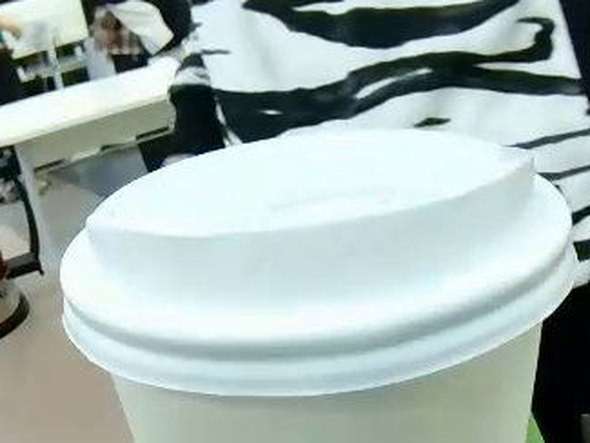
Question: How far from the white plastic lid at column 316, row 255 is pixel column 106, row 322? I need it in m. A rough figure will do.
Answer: Roughly 0.03 m

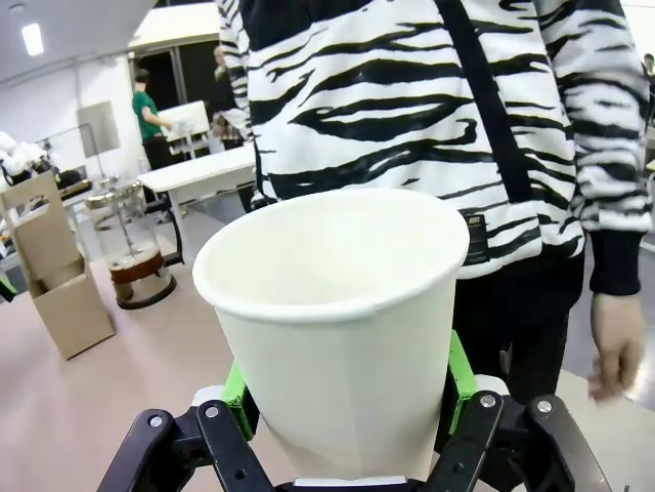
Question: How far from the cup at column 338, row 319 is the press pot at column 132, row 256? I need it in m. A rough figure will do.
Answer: Roughly 0.48 m

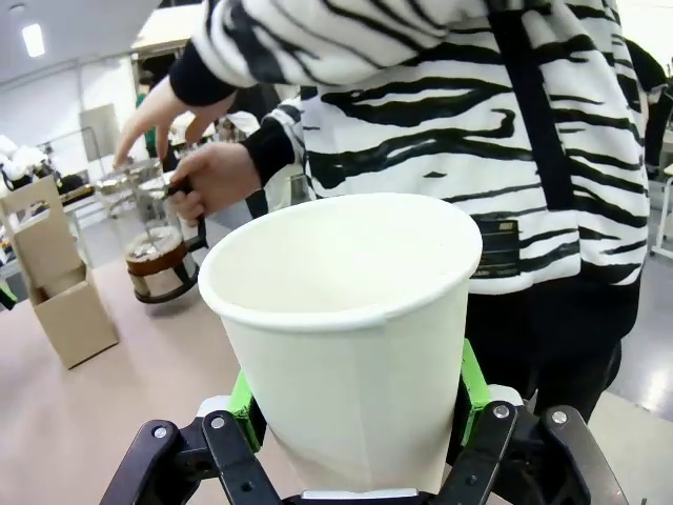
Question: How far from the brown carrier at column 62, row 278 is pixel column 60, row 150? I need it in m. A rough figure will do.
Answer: Roughly 5.88 m

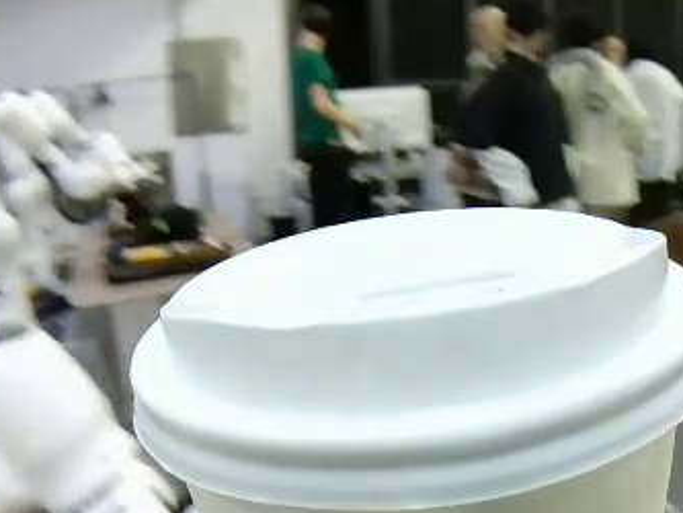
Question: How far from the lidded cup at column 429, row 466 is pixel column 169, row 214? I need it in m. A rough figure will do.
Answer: Roughly 2.40 m

